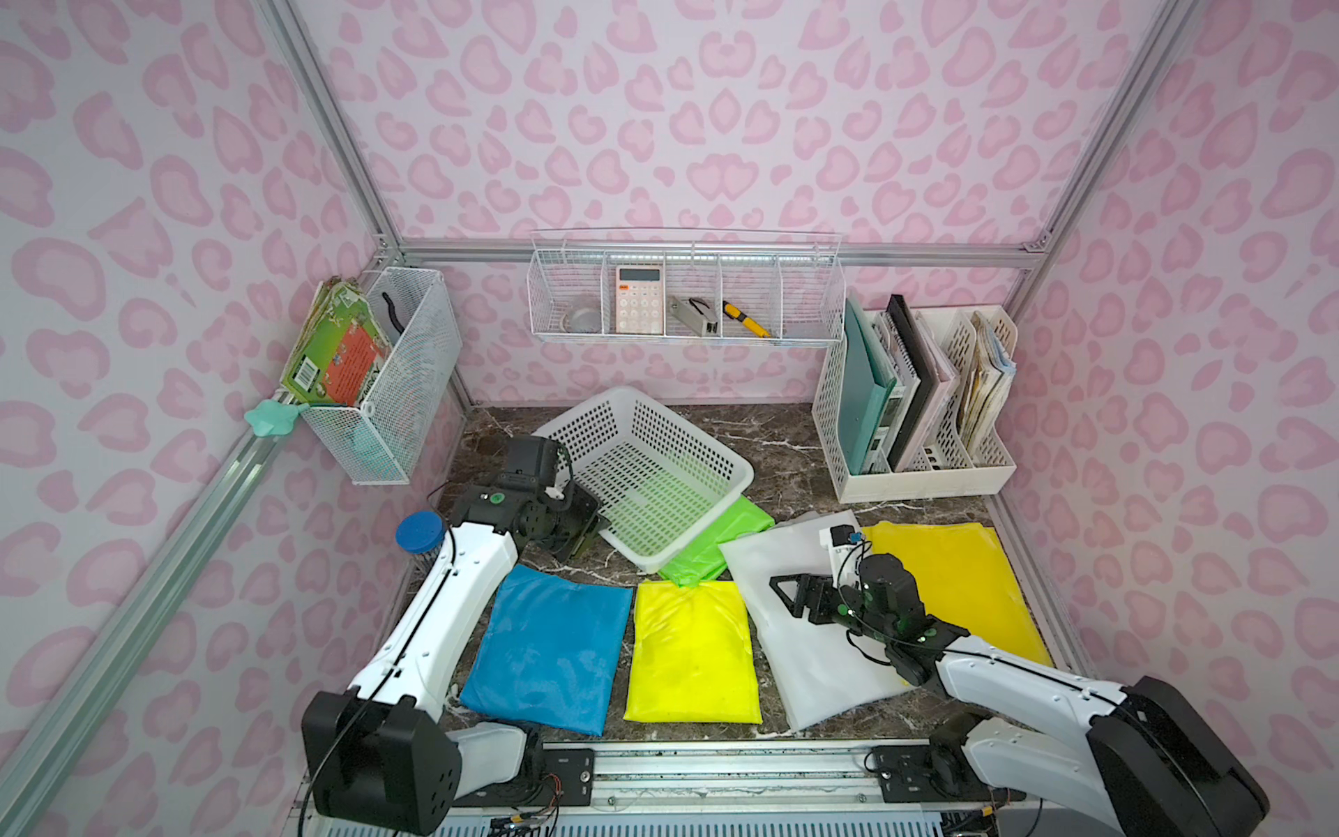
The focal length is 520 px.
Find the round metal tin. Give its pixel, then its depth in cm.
(577, 319), 95.4 cm
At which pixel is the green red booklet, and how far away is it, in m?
(342, 342), 0.744 m
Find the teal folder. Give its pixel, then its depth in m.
(867, 386), 0.834 m
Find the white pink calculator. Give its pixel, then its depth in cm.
(639, 294), 96.6 cm
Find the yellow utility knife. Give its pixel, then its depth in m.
(729, 309), 1.006 m
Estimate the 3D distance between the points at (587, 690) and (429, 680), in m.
0.429
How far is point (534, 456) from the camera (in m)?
0.620
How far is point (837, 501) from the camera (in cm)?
105.7
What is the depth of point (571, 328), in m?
0.983
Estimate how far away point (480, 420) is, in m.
1.212
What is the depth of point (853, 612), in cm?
73.2
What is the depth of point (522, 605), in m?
0.891
